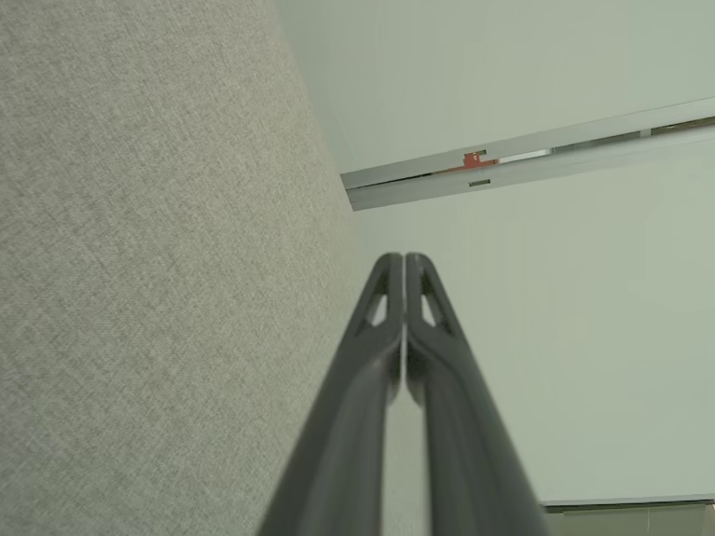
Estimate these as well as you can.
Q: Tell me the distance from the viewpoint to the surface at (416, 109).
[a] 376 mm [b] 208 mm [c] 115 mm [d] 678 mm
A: d
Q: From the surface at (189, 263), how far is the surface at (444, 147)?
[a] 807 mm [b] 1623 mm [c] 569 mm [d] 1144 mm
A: c
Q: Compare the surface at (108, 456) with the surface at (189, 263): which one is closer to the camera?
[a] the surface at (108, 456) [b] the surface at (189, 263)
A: a
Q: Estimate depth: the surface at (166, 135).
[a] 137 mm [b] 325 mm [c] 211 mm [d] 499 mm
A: c
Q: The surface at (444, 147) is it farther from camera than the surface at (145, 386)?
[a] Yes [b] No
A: a
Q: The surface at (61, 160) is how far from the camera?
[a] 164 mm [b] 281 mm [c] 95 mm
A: a
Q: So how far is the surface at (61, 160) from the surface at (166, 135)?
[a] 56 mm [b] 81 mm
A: a
